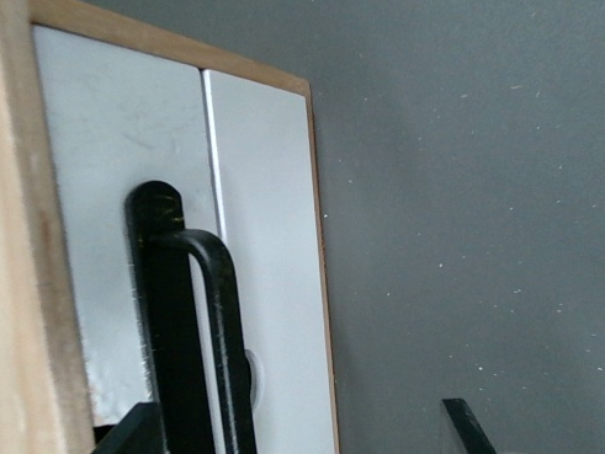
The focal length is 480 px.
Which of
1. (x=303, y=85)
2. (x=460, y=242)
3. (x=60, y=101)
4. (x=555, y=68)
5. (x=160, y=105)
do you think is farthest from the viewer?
(x=303, y=85)

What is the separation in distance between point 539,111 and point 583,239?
0.257ft

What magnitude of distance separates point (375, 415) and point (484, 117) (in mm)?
218

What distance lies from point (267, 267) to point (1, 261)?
13.5 centimetres

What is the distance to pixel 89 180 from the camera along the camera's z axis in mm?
176

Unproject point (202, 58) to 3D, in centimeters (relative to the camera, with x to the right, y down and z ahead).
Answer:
(-4.7, -8.0, 23.4)

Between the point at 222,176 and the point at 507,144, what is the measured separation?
16.7cm

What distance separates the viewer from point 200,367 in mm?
215

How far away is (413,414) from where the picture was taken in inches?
12.77

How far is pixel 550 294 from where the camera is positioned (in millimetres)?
276

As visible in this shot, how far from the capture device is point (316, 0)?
0.326m

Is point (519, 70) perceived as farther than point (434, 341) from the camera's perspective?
No

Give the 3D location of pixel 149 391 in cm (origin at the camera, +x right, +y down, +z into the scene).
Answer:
(-6.2, 6.7, 19.5)

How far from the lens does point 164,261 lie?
0.201 meters

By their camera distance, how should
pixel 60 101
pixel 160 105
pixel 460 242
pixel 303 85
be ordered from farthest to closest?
pixel 303 85 > pixel 460 242 > pixel 160 105 > pixel 60 101

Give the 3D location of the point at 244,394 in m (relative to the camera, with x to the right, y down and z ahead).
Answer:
(-0.024, 0.069, 0.194)

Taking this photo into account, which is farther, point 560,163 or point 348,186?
point 348,186

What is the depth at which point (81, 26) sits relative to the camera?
0.580 ft

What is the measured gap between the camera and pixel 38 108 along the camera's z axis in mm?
160

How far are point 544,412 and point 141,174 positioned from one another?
27.0cm

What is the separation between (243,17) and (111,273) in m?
0.242

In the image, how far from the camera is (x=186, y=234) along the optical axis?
19.4 cm

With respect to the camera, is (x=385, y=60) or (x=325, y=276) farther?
(x=325, y=276)
